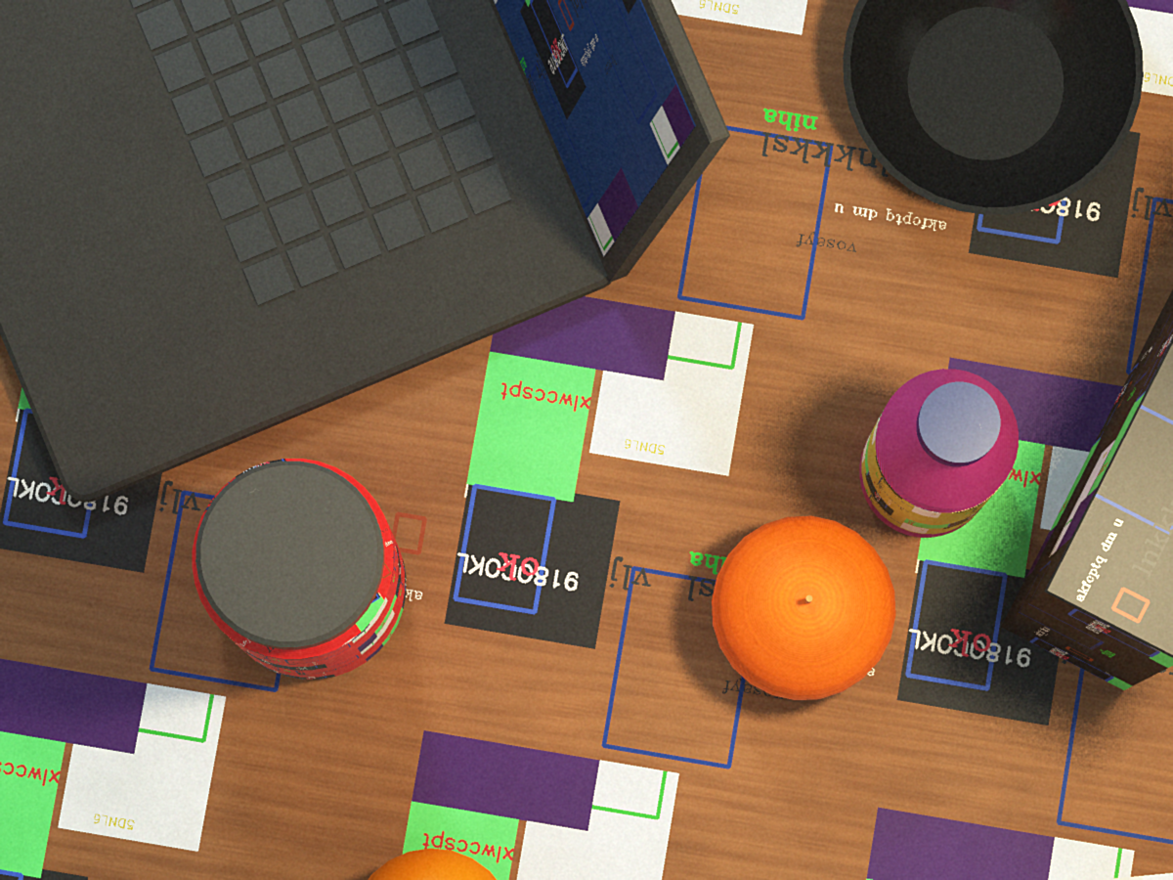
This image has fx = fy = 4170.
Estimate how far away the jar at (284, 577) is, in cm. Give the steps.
Real size ≈ 7.6 cm
Edge pixels: (212, 619), (386, 520)
Size in the image = √((386 − 212)² + (619 − 520)²) = 200 px
Depth = focal length × real size / size in the image = 4170 × 7.6 / 200 = 158.5 cm
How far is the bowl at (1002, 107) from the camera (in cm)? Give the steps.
Real size ≈ 11.5 cm
Edge pixels: (849, 107), (1137, 107)
Size in the image = 1137 − 849 = 288 px
Depth = focal length × real size / size in the image = 4170 × 11.5 / 288 = 166.5 cm
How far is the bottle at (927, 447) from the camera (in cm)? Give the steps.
Real size ≈ 5.2 cm
Edge pixels: (878, 418), (997, 489)
Size in the image = √((997 − 878)² + (489 − 418)²) = 139 px
Depth = focal length × real size / size in the image = 4170 × 5.2 / 139 = 156.0 cm
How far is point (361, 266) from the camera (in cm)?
168.5
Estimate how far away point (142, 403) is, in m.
1.678
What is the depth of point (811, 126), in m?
1.705
